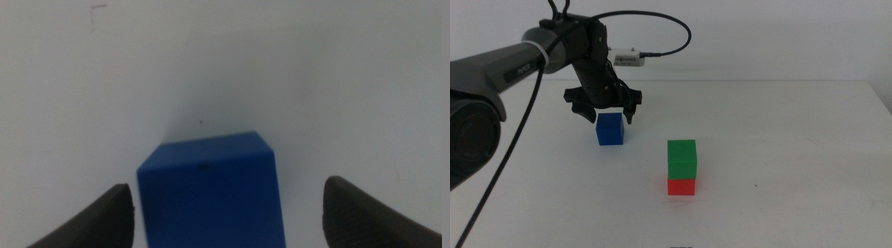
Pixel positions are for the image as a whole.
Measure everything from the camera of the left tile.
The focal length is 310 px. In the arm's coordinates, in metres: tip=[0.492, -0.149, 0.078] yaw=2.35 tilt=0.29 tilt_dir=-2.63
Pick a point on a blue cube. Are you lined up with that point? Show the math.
Blue cube: pixel (210, 189)
Spot straight below the gripper: (228, 196)
Offset right in the image: about -0.008 m
Offset up in the image: about 0.002 m
Image right, in the arm's axes = (cos(yaw), sin(yaw)) = (cos(2.35), sin(2.35)) = (-0.703, 0.711)
Image up, in the arm's axes = (-sin(yaw), cos(yaw)) = (-0.711, -0.703)
Move = offset right * image right + offset up * image up = -0.008 * (-0.703, 0.711) + 0.002 * (-0.711, -0.703) = (0.004, -0.007) m
New position = tip + move = (0.492, -0.149) + (0.004, -0.007) = (0.496, -0.156) m
Length of the move = sqrt(0.004^2 + (-0.007)^2) = 0.008 m
Lined up (within 0.02 m)? 0.008 < 0.02, so yes
